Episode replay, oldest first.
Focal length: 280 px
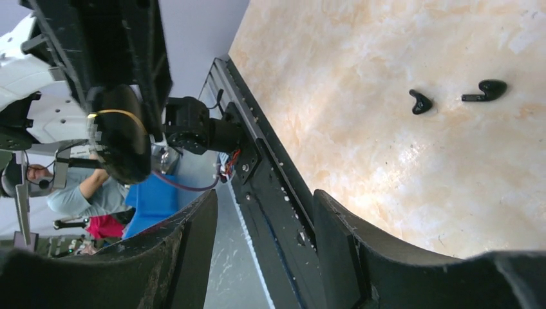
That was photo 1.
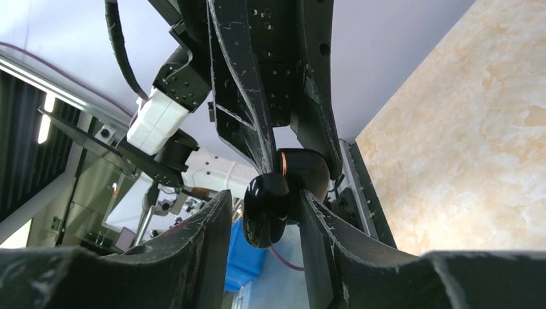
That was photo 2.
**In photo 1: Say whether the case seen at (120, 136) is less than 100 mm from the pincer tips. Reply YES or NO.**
YES

